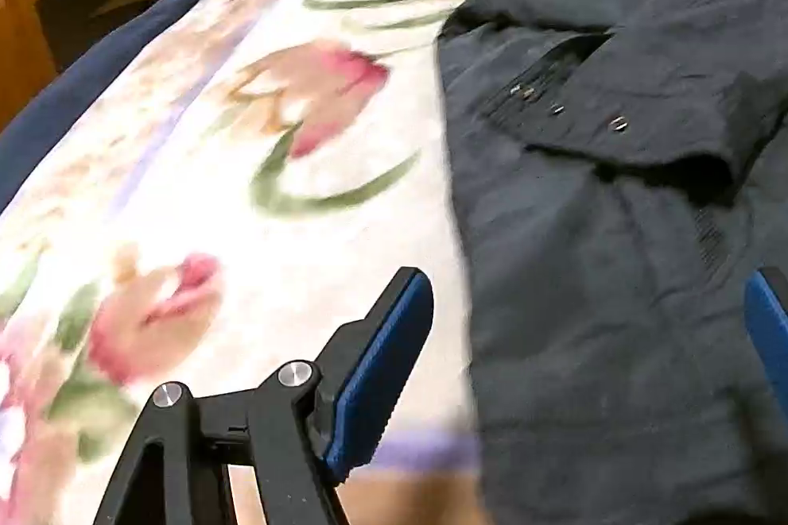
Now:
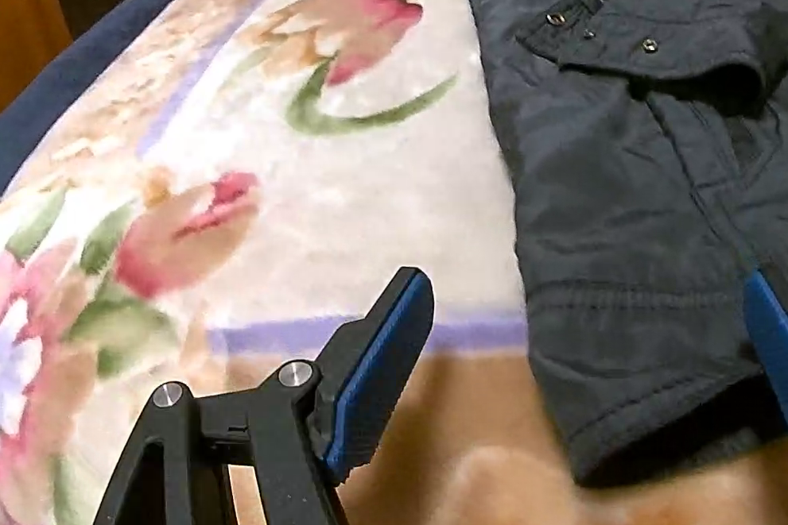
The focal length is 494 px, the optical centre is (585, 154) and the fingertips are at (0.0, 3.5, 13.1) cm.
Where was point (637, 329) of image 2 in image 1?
[585, 470]
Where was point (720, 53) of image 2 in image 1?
[687, 140]
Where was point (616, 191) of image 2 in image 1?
[575, 301]
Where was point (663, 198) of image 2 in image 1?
[623, 310]
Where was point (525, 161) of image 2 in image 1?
[480, 268]
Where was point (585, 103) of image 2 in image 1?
[547, 193]
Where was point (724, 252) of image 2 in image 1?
[684, 373]
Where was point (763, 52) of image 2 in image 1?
[736, 132]
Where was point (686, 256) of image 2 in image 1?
[643, 382]
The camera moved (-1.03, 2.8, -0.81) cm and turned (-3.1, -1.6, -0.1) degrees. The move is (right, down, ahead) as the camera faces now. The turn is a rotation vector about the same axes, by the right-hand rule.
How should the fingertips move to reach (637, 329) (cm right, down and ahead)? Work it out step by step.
In image 1: (585, 470)
Lens distortion: too large to triangulate
Depth: about 12.2 cm
Right of the camera: about 1.4 cm
Down from the camera: about 4.6 cm
Offset = (right, down, depth) - fingertips = (1.4, 4.6, 12.2) - (0.0, 3.5, 13.1) = (1.4, 1.1, -0.9) cm
Is that point where the fingertips would close? yes
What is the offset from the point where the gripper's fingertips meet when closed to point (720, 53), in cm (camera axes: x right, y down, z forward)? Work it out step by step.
In image 1: (687, 140)
Lens distortion: too large to triangulate
Depth: about 22.5 cm
Right of the camera: about 6.4 cm
Down from the camera: about -4.8 cm
Offset = (right, down, depth) - fingertips = (6.4, -4.8, 22.5) - (0.0, 3.5, 13.1) = (6.4, -8.3, 9.4) cm
Is that point where the fingertips would close? no
